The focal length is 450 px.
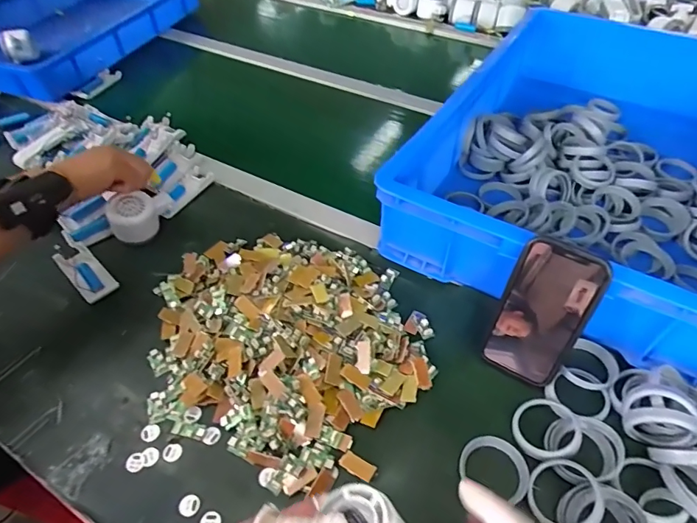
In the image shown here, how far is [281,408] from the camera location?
43.4 centimetres

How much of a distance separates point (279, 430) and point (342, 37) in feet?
3.871

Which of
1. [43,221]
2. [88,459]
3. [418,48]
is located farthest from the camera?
[418,48]

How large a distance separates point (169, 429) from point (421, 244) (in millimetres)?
346

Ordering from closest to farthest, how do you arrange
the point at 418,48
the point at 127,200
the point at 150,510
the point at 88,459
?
1. the point at 150,510
2. the point at 88,459
3. the point at 127,200
4. the point at 418,48

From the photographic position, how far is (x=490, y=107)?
781 mm

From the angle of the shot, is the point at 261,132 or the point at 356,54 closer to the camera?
the point at 261,132

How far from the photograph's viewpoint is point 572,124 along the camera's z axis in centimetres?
70.7

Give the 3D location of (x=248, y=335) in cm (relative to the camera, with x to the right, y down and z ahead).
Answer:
(-10.8, 8.0, 48.6)

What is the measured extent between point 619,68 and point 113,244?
1.006m

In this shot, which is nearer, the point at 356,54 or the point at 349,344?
the point at 349,344

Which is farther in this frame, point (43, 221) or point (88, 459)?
point (43, 221)

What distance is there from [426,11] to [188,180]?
0.855 meters

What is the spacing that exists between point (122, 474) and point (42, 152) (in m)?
0.580

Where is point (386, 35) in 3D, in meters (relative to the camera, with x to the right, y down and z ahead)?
(0.107, -0.635, 1.263)

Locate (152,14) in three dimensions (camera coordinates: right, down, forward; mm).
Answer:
(-521, -656, 1192)

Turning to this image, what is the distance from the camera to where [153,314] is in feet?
1.790

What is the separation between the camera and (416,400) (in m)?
0.445

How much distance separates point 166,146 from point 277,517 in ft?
2.142

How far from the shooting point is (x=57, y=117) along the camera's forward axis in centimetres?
89.0

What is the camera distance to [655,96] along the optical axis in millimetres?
893

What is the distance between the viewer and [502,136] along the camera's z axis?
2.168ft

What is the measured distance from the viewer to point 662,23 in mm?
990
